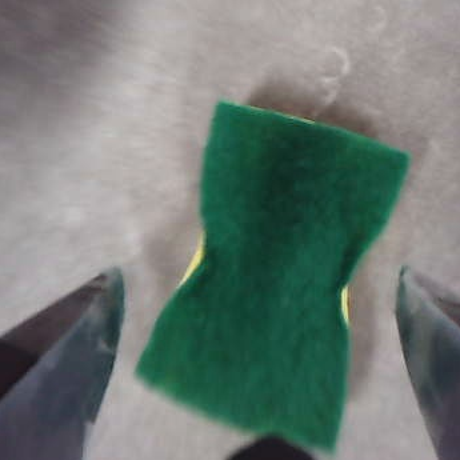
1. Is the cloth at [278, 276] inside 4 centimetres of the manipulator's finger tips?
Options: Yes | No
No
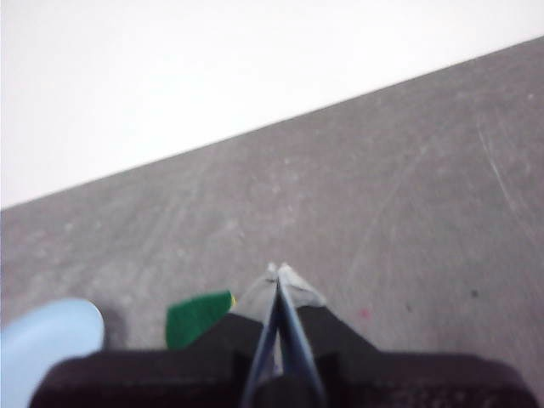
2. Is the cloth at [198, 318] inside 15 centimetres of the manipulator's finger tips?
Options: No | Yes
No
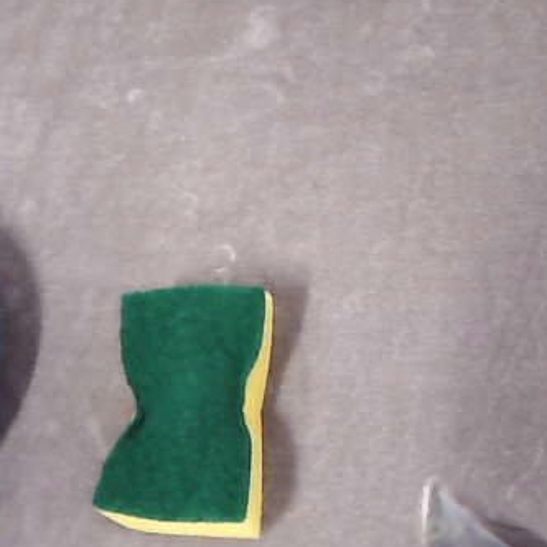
3. Is the sponge inside 30 centimetres of the manipulator's finger tips?
Options: Yes | No
Yes
